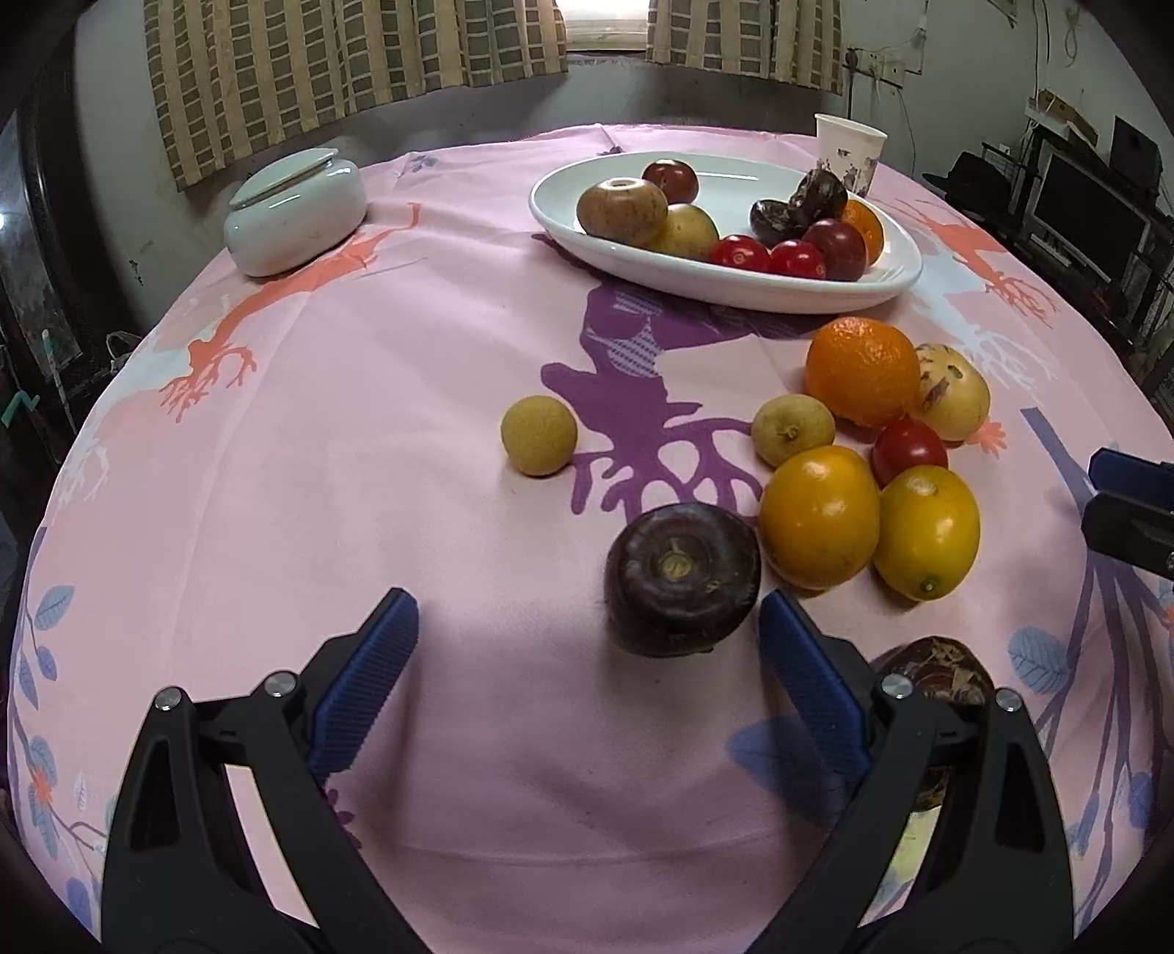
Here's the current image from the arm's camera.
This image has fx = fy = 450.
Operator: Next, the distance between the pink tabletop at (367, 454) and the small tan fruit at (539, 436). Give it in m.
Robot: Roughly 0.072 meters.
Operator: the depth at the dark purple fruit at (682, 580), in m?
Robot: Roughly 0.107 meters.
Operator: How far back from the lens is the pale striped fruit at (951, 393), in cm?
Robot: Roughly 13.6 centimeters.
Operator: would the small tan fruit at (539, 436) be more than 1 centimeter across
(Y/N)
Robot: Y.
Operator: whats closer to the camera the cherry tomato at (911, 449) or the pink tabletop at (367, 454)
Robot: The cherry tomato.
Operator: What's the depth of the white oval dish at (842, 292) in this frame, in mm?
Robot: Roughly 163 millimeters.
